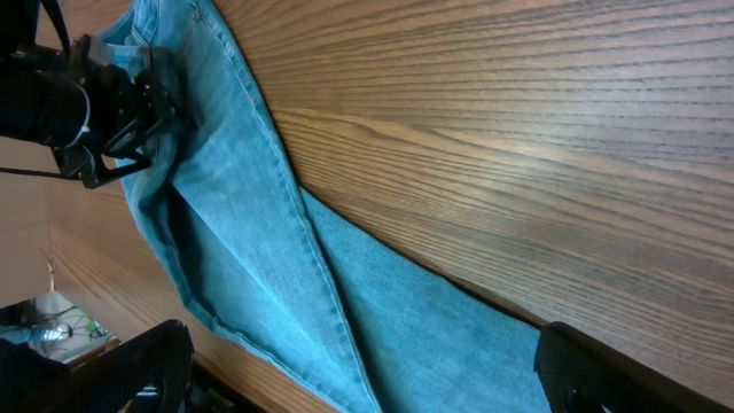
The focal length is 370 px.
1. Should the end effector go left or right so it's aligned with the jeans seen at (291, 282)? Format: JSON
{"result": "left"}
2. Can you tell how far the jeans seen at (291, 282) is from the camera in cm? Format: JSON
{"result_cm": 39.2}
